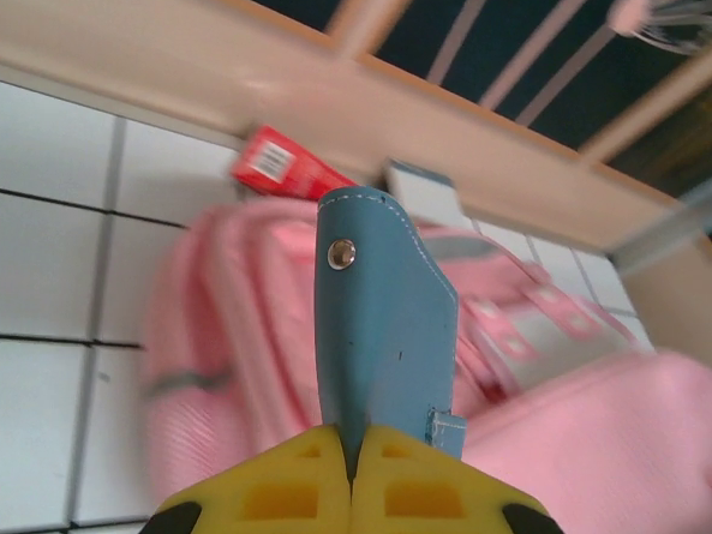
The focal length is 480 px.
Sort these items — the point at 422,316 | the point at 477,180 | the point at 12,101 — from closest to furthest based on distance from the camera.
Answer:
the point at 422,316
the point at 12,101
the point at 477,180

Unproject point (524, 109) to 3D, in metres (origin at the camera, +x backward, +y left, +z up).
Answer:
(-0.506, -0.177, 0.166)

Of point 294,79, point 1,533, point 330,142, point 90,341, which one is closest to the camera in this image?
point 1,533

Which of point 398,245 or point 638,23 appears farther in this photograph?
point 638,23

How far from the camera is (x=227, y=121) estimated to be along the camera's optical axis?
1.453 ft

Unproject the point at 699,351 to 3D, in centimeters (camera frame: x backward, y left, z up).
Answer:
(-68.5, -49.3, -12.1)

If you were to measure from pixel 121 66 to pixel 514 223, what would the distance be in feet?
1.61

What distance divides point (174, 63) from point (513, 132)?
35.4 centimetres

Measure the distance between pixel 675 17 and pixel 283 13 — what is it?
1.184 feet

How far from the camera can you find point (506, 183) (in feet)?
1.97

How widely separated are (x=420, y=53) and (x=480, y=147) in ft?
0.49

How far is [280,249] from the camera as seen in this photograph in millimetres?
285

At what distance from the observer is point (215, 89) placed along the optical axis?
419 millimetres

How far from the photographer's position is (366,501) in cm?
6.4

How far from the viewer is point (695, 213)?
0.71m

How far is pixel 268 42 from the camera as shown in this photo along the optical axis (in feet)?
1.29

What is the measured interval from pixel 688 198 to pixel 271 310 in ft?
2.33

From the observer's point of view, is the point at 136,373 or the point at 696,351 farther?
the point at 696,351

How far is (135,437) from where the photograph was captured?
0.26m

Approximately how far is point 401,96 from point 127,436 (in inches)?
14.64

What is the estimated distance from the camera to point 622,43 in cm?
46.1

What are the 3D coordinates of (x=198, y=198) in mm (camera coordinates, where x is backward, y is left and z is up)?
(-379, 126, 55)
